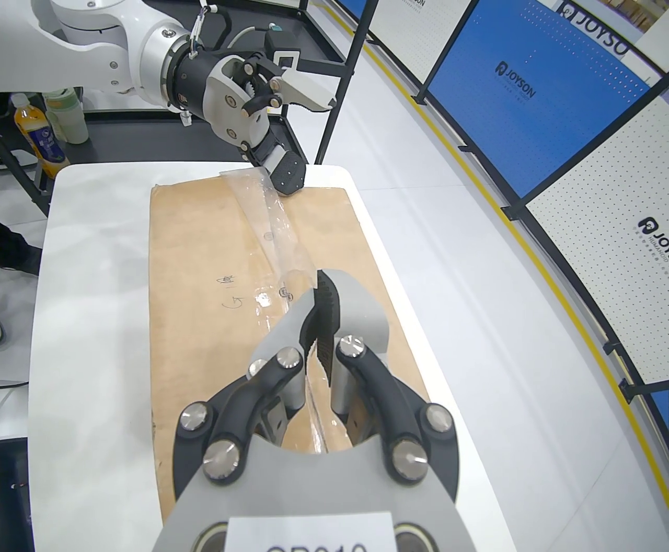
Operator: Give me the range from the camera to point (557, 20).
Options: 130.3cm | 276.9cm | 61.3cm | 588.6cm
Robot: 130.3cm
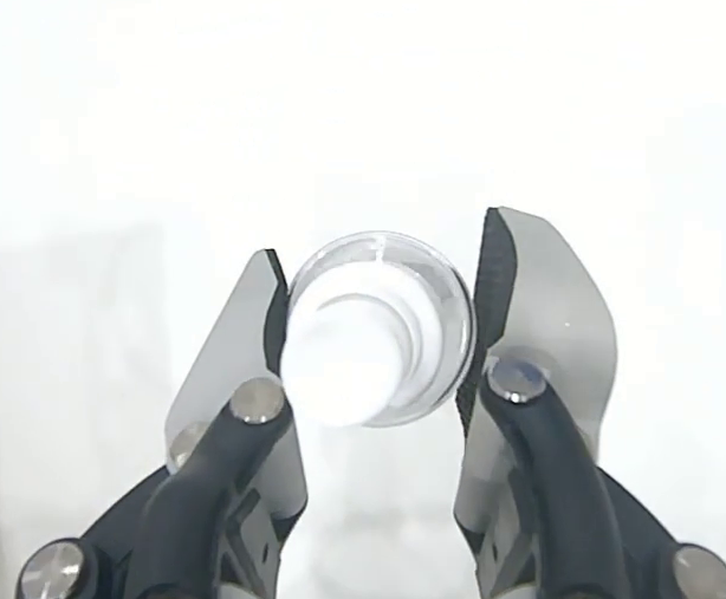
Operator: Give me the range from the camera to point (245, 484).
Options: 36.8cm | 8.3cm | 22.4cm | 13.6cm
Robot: 8.3cm
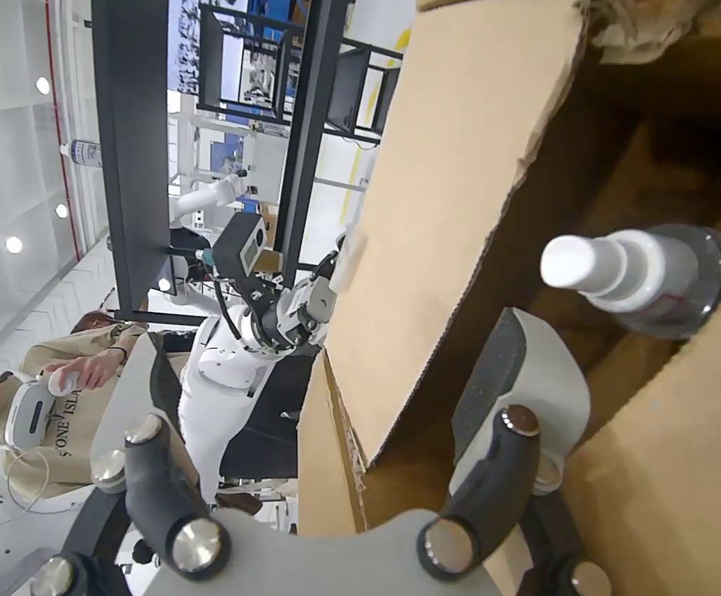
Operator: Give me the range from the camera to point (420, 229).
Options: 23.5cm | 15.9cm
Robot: 15.9cm
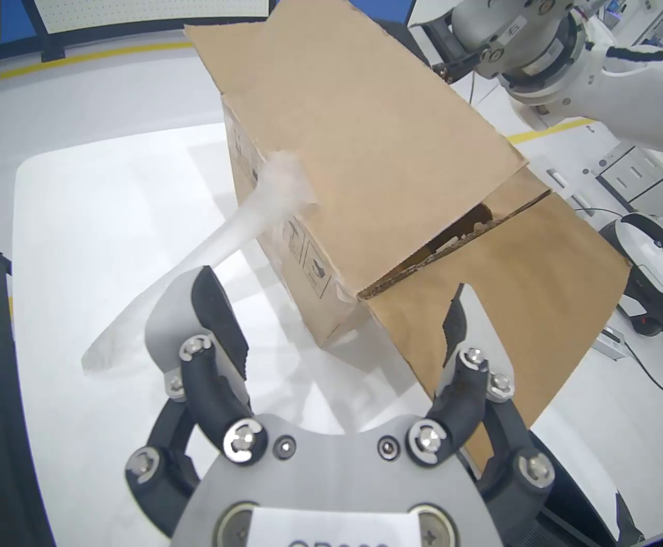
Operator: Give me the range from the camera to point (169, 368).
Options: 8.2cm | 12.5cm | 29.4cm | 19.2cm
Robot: 8.2cm
